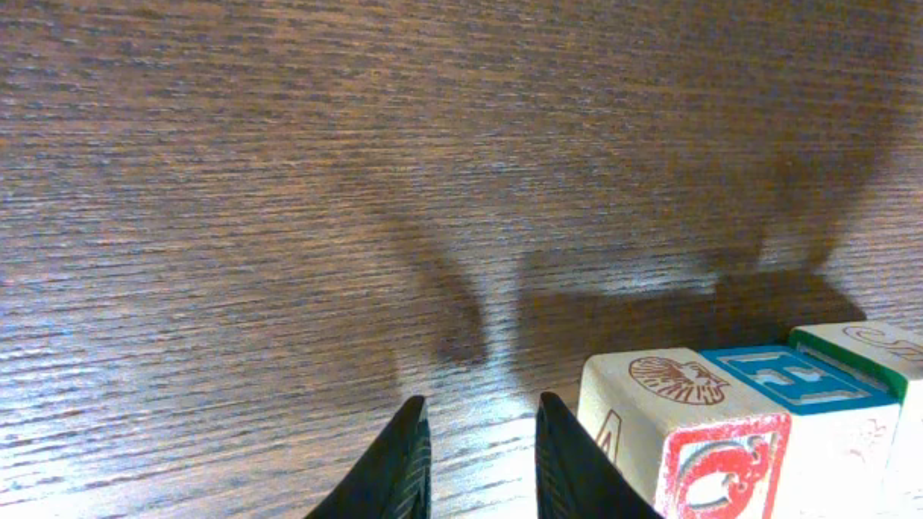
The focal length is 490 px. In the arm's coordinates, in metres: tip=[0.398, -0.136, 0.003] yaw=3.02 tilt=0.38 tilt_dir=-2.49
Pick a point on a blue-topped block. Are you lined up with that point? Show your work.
Blue-topped block: pixel (794, 380)
Going straight down, the gripper lands at: (464, 388)
Error right in the image ≈ 0.073 m
Error up in the image ≈ 0.001 m
Image right, in the arm's axes = (cos(yaw), sin(yaw)) = (cos(3.02), sin(3.02)) = (-0.993, 0.121)
Image up, in the arm's axes = (-sin(yaw), cos(yaw)) = (-0.121, -0.993)
Move = error right * image right + error up * image up = 0.073 * (-0.993, 0.121) + 0.001 * (-0.121, -0.993) = (-0.073, 0.008) m
Target = tip + move = (0.398, -0.136) + (-0.073, 0.008) = (0.325, -0.128) m
Length of the move = sqrt((-0.073)^2 + 0.008^2) = 0.073 m
Lined up (within 0.02 m)? 0.073 >= 0.02, so no
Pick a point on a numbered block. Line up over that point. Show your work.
Numbered block: pixel (689, 433)
Going straight down, the gripper lands at: (464, 388)
Error right in the image ≈ 0.036 m
Error up in the image ≈ 0.000 m
Image right, in the arm's axes = (cos(yaw), sin(yaw)) = (cos(3.02), sin(3.02)) = (-0.993, 0.121)
Image up, in the arm's axes = (-sin(yaw), cos(yaw)) = (-0.121, -0.993)
Move = error right * image right + error up * image up = 0.036 * (-0.993, 0.121) + 0.000 * (-0.121, -0.993) = (-0.036, 0.004) m
Target = tip + move = (0.398, -0.136) + (-0.036, 0.004) = (0.362, -0.132) m
Length of the move = sqrt((-0.036)^2 + 0.004^2) = 0.036 m
Already lined up (within 0.02 m)? 0.036 >= 0.02, so no
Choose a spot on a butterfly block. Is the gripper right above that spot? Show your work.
Butterfly block: pixel (875, 351)
Going straight down, the gripper lands at: (464, 388)
Error right in the image ≈ 0.097 m
Error up in the image ≈ 0.006 m
Image right, in the arm's axes = (cos(yaw), sin(yaw)) = (cos(3.02), sin(3.02)) = (-0.993, 0.121)
Image up, in the arm's axes = (-sin(yaw), cos(yaw)) = (-0.121, -0.993)
Move = error right * image right + error up * image up = 0.097 * (-0.993, 0.121) + 0.006 * (-0.121, -0.993) = (-0.097, 0.006) m
Target = tip + move = (0.398, -0.136) + (-0.097, 0.006) = (0.301, -0.130) m
Length of the move = sqrt((-0.097)^2 + 0.006^2) = 0.097 m
Lined up (within 0.02 m)? 0.097 >= 0.02, so no
